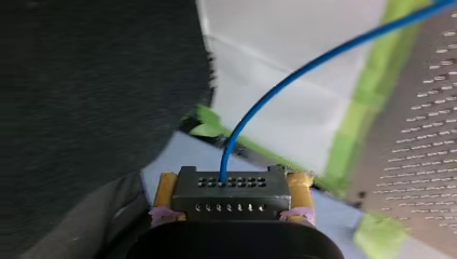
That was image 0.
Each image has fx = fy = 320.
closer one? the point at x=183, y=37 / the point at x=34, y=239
the point at x=34, y=239
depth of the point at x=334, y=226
0.631m
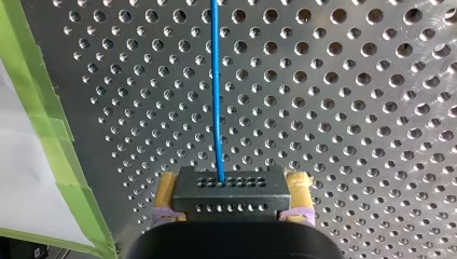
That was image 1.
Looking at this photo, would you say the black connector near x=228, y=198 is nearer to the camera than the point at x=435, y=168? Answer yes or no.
yes
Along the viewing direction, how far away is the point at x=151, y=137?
0.287m
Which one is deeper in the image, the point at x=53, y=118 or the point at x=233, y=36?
the point at x=53, y=118
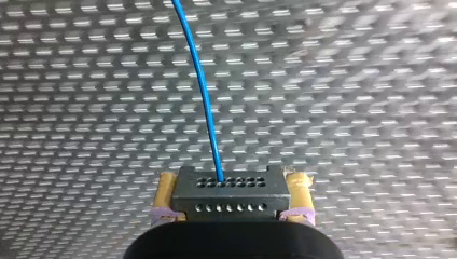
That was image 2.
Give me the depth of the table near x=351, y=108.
0.235m
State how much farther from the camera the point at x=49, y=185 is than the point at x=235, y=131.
0.078m
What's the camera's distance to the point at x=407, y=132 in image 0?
0.435m
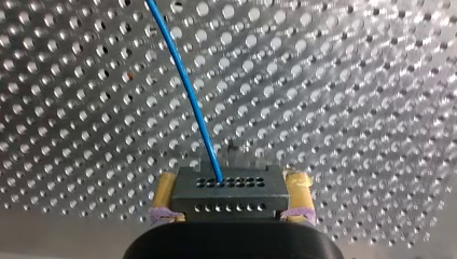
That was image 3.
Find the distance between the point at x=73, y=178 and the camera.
0.317m
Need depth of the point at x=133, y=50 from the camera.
0.264m
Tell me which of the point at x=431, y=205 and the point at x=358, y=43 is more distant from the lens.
the point at x=431, y=205
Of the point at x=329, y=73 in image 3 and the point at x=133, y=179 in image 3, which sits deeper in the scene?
the point at x=133, y=179 in image 3
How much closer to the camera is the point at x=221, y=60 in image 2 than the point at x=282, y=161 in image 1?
0.038m
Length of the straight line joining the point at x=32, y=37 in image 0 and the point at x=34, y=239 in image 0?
0.282m
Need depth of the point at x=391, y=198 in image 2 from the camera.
0.276m
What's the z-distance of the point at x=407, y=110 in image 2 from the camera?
0.228m
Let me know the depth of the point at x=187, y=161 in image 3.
0.305m
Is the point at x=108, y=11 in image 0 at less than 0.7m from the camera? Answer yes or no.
yes
